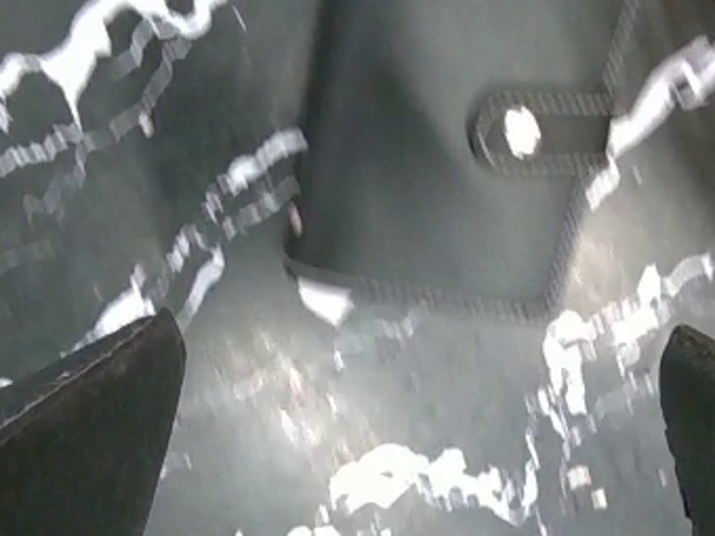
In the photo, the card holder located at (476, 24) is found to the right of the gripper.
Measured along the approach axis, the fingertips are short of the card holder by eleven centimetres.
